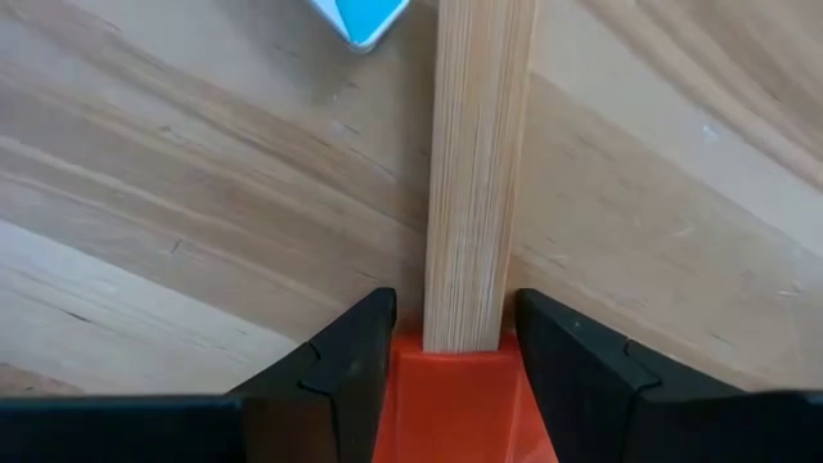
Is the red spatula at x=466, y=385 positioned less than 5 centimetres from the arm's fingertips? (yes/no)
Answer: Yes.
